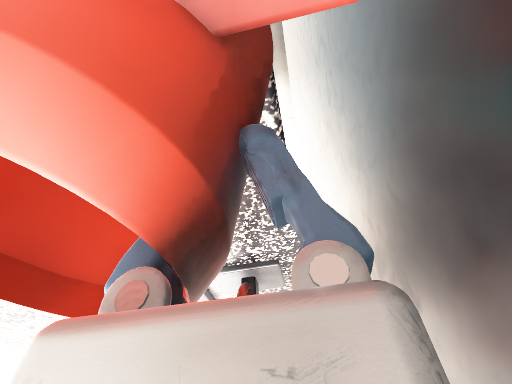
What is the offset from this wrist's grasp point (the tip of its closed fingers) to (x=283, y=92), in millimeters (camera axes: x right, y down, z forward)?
(135, -440, 1156)

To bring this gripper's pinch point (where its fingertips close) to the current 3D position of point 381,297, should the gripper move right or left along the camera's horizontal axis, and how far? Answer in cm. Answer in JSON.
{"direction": "right", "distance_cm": 2.8}

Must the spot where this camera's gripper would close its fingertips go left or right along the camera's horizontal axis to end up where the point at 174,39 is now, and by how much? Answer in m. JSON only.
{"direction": "left", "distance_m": 0.018}

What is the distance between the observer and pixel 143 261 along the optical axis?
81mm

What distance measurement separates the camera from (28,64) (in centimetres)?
5.6

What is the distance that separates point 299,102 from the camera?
945mm

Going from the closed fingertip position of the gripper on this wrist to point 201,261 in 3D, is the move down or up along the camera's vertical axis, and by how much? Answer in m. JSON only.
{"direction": "down", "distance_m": 0.040}

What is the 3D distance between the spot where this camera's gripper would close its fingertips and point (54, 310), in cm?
12.1

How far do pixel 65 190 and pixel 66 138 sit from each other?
0.476 ft

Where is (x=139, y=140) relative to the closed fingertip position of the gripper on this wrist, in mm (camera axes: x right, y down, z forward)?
(-20, 7, -56)

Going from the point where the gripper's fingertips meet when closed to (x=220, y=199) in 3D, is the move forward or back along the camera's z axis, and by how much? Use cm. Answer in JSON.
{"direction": "back", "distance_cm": 3.4}

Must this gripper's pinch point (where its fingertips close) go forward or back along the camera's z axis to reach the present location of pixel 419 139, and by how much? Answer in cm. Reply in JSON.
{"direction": "forward", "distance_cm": 5.4}

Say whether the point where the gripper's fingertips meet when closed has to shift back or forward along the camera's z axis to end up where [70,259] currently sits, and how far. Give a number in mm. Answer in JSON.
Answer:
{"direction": "forward", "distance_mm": 38}

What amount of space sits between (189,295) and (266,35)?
16.2 centimetres

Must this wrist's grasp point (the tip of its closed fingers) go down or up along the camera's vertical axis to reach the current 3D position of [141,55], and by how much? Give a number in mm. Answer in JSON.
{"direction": "up", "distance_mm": 18}

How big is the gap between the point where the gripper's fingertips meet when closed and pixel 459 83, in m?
0.108

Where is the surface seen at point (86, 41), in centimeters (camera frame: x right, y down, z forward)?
(-4.0, -3.6, 6.5)

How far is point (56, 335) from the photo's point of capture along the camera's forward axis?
5.2 cm

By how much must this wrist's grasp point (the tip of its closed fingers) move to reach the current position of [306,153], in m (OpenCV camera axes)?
(0.196, -0.125, 0.913)

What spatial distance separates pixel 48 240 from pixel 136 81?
137mm
